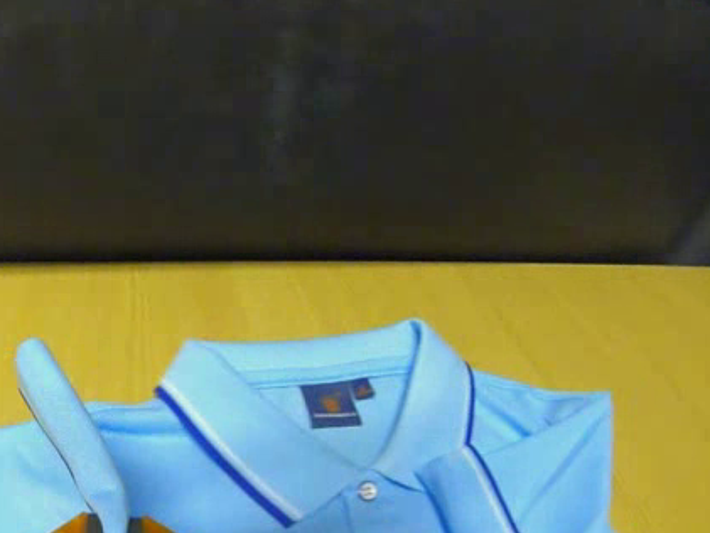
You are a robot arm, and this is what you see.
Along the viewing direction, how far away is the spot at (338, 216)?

Approximately 34.2 centimetres.

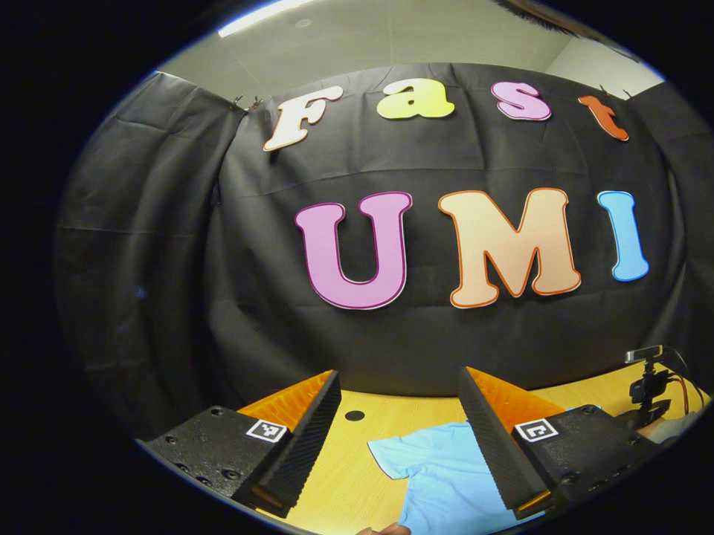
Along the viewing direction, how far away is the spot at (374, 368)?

Approximately 57.6 centimetres.

